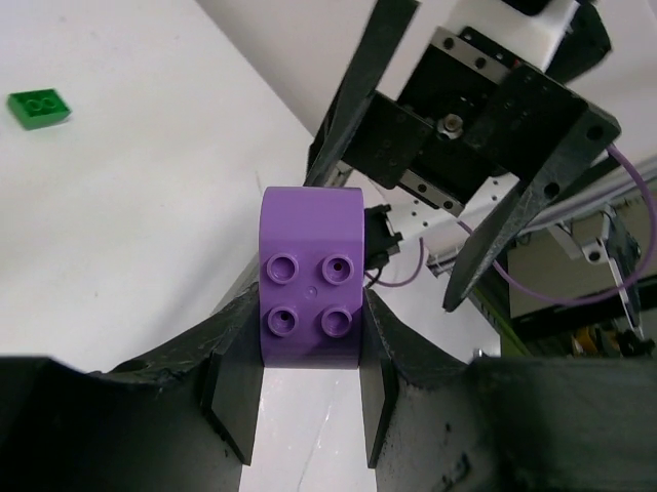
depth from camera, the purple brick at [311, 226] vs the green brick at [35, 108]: closer
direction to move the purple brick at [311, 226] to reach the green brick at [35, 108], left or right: left
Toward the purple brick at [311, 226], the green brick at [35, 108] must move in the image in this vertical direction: down.
